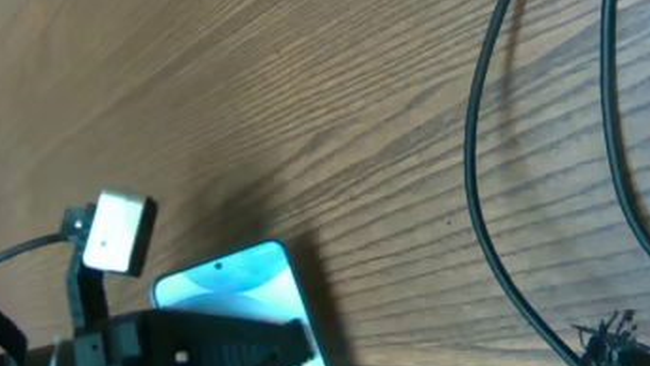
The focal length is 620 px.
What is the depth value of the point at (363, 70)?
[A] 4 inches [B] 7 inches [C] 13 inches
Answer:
[C]
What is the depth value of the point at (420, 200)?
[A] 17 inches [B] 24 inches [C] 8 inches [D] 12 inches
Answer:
[D]
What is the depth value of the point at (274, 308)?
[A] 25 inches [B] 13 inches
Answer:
[B]
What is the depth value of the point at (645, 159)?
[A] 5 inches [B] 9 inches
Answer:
[B]
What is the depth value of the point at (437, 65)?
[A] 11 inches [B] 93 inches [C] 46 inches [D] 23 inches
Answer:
[A]
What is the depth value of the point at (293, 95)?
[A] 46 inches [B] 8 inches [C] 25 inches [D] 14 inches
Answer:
[D]
